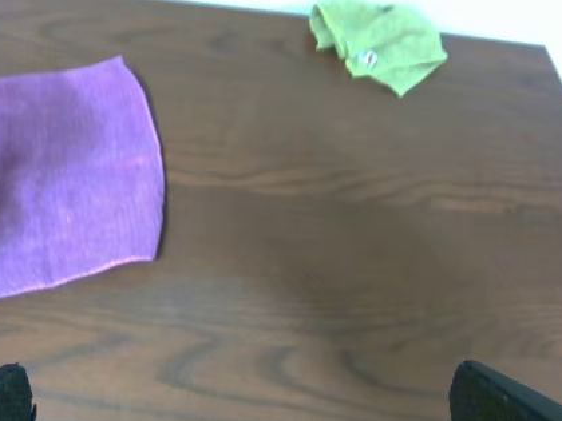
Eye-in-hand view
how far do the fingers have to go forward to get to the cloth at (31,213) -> 0.358 m
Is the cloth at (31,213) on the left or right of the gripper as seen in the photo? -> Left
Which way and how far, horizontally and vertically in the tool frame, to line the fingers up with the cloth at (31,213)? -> Left: 0.219 m, down: 0.098 m
